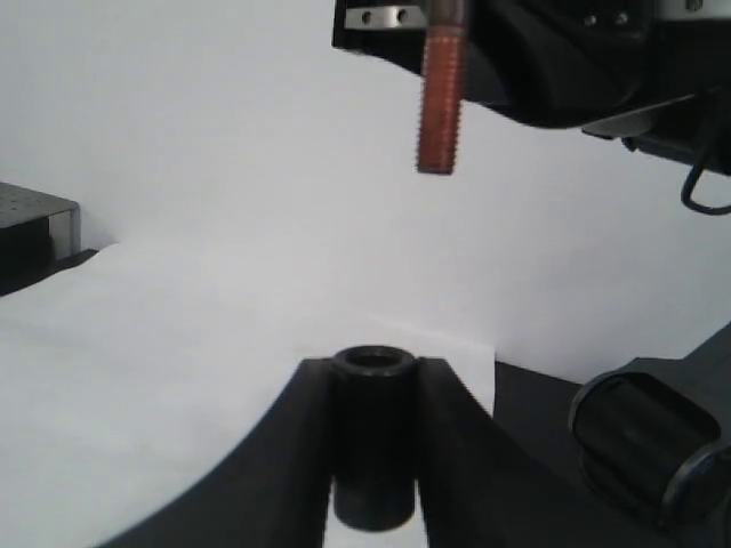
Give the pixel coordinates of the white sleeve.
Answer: No white sleeve in view
how far is the spot at pixel (460, 227) from the spot at pixel (463, 168) in real life
I need it in metres. Just the number.
Answer: 0.075
